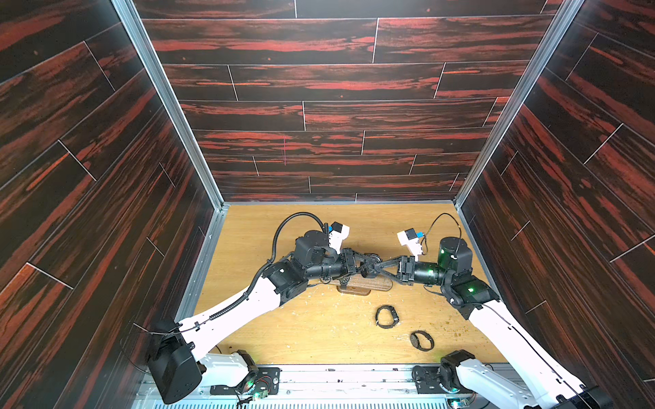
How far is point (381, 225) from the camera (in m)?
1.156
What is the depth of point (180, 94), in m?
0.859
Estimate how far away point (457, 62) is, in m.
0.773
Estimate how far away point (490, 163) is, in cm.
102.2
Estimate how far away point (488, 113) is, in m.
0.914
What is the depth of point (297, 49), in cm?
73.8
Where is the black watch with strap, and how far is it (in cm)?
(395, 318), 83.8 cm
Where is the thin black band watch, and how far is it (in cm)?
(413, 338), 81.5 cm
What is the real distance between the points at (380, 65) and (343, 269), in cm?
63.9
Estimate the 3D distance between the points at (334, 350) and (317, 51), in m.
0.931
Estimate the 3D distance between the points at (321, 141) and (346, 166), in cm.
15.5
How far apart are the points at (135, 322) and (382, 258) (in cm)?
73.6
